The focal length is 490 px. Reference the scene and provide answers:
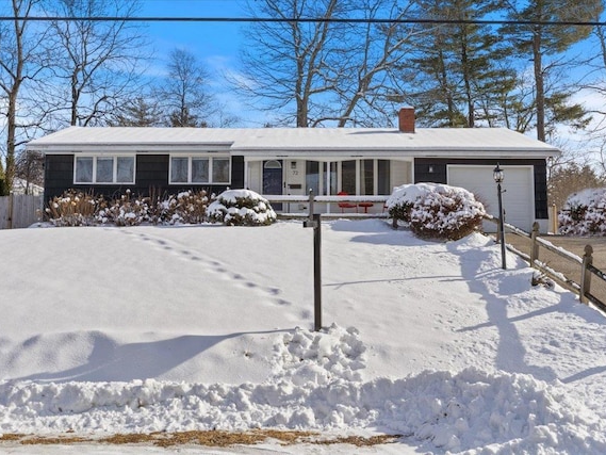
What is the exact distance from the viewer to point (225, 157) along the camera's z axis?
1697 centimetres

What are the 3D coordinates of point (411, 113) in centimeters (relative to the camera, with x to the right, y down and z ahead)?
(431, -453, 1939)

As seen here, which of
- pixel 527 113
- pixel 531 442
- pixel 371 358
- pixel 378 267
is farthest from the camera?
pixel 527 113

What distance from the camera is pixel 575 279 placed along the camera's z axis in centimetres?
897

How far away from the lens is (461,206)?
11.0m

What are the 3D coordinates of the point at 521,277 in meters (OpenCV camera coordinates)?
(3.77, 0.87, 8.47)

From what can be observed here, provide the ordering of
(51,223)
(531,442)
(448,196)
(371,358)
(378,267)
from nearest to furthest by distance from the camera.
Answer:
1. (531,442)
2. (371,358)
3. (378,267)
4. (448,196)
5. (51,223)

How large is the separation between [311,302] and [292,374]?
203cm

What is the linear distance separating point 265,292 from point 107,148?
11280mm

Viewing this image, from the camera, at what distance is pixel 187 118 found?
33.5 meters

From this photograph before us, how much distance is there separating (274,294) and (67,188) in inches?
479

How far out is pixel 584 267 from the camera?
705 centimetres

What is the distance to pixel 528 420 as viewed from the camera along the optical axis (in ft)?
13.1

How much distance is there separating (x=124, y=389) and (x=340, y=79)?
25.9m

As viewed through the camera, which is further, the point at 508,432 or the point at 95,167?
the point at 95,167

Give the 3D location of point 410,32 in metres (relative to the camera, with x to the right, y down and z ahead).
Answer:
(6.17, -11.19, 28.01)

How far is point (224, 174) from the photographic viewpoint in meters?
17.0

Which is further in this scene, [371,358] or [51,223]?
[51,223]

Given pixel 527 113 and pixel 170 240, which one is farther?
pixel 527 113

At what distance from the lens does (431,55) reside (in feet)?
94.4

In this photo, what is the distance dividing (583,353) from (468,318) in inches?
58.7

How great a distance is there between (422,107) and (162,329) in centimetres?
2528

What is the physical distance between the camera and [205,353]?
5665mm
